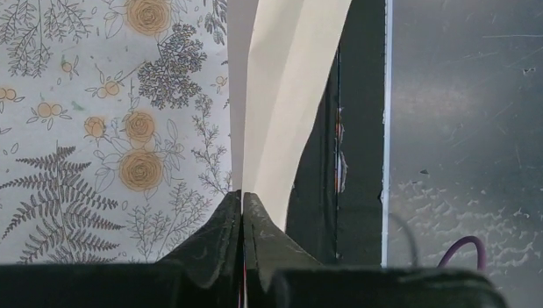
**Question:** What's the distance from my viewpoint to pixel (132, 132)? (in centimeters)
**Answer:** 34.6

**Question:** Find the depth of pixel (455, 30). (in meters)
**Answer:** 0.469

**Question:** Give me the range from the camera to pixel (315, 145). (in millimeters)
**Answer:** 411

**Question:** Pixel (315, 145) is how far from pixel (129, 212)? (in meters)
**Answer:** 0.202

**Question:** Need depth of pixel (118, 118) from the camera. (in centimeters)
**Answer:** 34.1

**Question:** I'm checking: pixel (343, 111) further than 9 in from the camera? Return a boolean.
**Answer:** true

